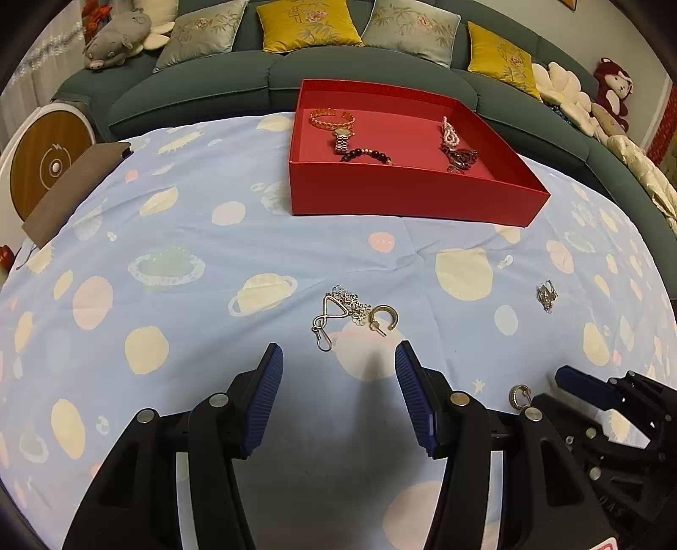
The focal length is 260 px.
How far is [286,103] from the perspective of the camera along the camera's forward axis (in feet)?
2.281

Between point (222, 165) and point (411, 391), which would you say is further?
point (222, 165)

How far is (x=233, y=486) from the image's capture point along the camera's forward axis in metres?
0.045

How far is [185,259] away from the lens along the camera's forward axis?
0.566 feet

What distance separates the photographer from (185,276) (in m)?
0.165

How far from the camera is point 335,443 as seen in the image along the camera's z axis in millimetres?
120

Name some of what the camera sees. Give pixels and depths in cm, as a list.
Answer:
- red tray [406,199]: 19.2 cm

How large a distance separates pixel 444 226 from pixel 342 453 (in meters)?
0.188

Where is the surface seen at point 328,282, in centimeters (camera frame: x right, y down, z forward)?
(-0.8, -0.1, 17.2)

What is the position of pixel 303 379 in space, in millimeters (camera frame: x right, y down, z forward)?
(-20, 53, 138)

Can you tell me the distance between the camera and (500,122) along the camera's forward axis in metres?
0.680

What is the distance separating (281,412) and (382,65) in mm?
958

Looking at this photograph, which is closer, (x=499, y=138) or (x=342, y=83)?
(x=499, y=138)

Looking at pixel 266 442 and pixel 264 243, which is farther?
pixel 264 243

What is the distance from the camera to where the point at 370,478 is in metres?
0.110

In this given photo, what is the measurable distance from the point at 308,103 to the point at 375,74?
52.8cm

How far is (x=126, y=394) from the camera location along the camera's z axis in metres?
0.115

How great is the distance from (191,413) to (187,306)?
107 mm
